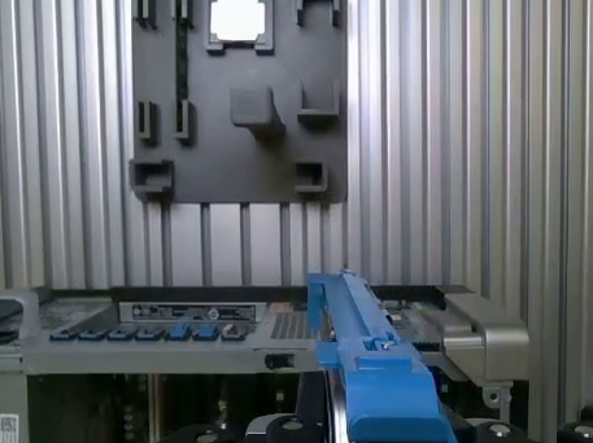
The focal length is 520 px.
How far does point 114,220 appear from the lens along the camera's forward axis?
1.665ft

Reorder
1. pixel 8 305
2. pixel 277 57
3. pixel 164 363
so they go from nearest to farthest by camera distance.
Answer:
pixel 164 363, pixel 8 305, pixel 277 57

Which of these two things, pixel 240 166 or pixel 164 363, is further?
pixel 240 166

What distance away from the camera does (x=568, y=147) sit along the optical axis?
0.50 meters

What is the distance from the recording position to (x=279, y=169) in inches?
19.65

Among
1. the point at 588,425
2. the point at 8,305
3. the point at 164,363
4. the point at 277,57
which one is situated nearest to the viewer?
the point at 588,425

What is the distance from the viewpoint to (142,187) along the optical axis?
46.5cm

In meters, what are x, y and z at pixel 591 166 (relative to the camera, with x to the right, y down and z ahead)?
(0.292, -0.055, 0.497)

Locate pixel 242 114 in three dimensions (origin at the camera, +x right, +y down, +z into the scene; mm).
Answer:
(-37, -74, 360)

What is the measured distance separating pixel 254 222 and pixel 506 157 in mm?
255

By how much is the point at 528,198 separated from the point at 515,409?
0.756ft

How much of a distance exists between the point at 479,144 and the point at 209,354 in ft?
1.08

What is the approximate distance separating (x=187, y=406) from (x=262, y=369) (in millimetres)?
197

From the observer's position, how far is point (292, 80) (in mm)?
496

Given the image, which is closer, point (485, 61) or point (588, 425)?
point (588, 425)

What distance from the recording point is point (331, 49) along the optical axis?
0.49 metres

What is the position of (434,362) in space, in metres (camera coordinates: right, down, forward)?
(0.096, 0.099, 0.354)

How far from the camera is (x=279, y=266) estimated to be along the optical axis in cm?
50.7

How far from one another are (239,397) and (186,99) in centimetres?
28.9

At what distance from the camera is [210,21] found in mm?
484

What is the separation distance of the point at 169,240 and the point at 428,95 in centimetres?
29.1

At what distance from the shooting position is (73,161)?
0.51 meters

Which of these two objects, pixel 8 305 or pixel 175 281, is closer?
pixel 8 305
